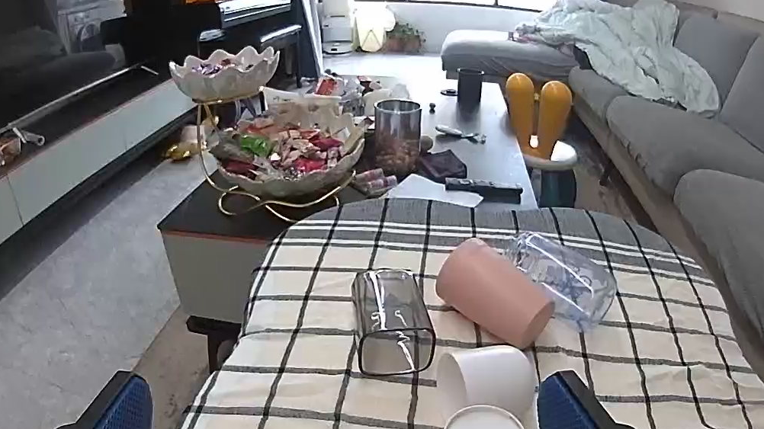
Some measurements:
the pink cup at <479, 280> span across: 7 centimeters.
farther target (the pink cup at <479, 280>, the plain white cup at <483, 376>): The pink cup.
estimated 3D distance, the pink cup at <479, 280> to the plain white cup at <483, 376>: 13 centimeters.
